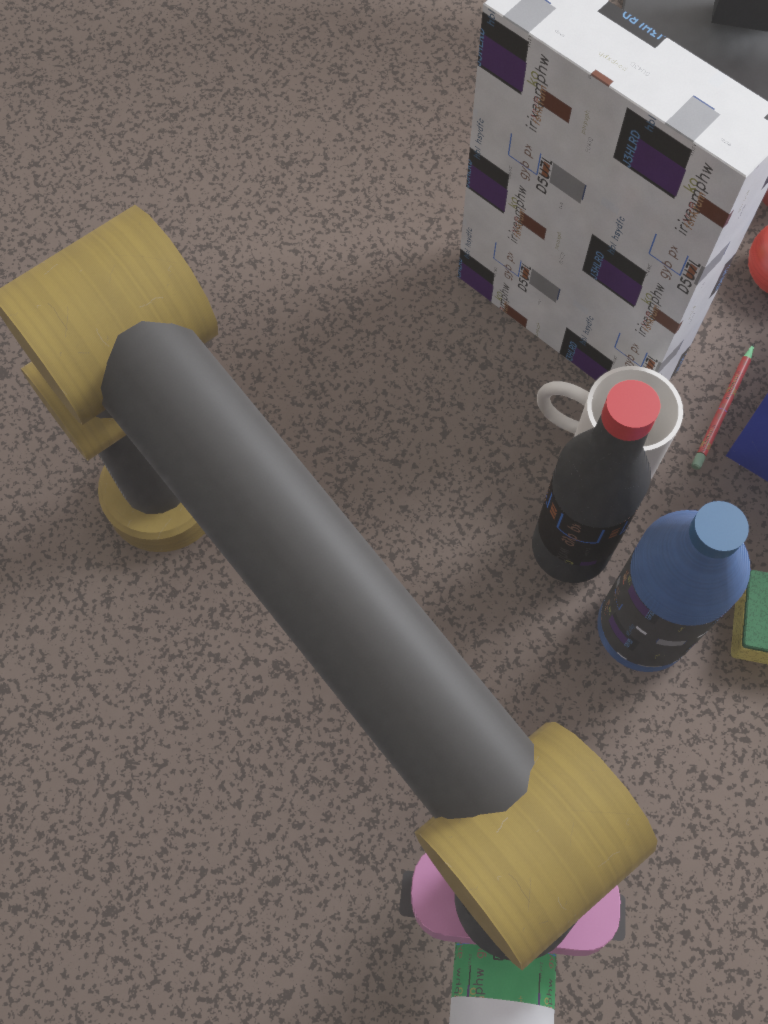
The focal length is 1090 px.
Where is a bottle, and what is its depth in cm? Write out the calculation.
Location: (597, 487)
Endpoints: (558, 459), (641, 501)
Size in pixels = √((641 - 558)² + (501 - 459)²) = 93 px
Physical size ≈ 5.8 cm
Distance from the camera = focal length · physical size / size in pixels = 1090 · 5.8 / 93 = 68.0 cm
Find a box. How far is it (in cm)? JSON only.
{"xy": [605, 181], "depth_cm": 68.9}
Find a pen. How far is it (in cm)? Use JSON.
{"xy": [722, 410], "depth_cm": 85.8}
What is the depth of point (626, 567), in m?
0.706
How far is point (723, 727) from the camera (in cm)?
77.2
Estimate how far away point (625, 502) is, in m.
0.680
